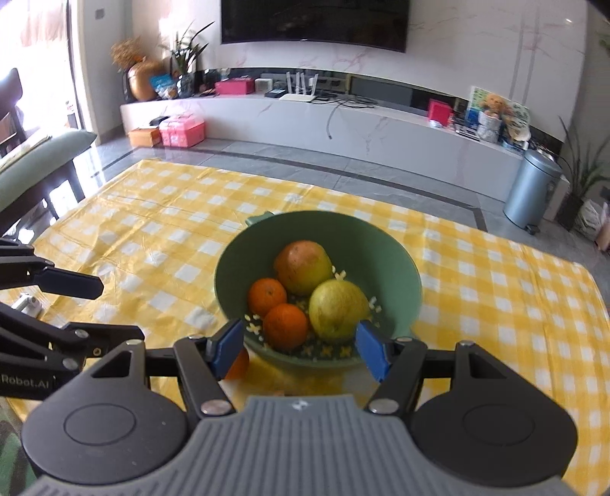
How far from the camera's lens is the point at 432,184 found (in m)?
1.458

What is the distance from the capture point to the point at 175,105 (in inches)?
69.30

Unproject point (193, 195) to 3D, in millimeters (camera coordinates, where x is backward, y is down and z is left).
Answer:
(-512, -119, 206)

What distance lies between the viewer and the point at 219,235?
425mm

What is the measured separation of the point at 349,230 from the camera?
0.334m

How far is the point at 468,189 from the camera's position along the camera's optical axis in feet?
4.745

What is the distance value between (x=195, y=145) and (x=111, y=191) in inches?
56.18

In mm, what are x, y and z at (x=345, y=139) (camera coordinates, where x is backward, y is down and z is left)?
(-1559, -689, -257)

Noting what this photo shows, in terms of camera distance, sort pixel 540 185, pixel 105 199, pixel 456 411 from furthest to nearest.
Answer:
pixel 540 185
pixel 105 199
pixel 456 411

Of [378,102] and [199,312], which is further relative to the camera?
[378,102]

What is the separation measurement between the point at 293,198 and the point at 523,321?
1.423 ft

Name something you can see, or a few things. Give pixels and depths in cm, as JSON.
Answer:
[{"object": "long white marble console", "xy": [342, 121], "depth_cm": 149.4}, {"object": "wall-mounted television", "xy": [315, 21], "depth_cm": 126.1}]

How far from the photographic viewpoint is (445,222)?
477mm

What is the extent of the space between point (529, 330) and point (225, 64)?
2232 millimetres

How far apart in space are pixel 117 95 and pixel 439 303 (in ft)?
9.590

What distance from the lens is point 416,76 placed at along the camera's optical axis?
1360 millimetres

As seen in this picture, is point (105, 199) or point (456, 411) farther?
point (105, 199)

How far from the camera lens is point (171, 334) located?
0.962ft
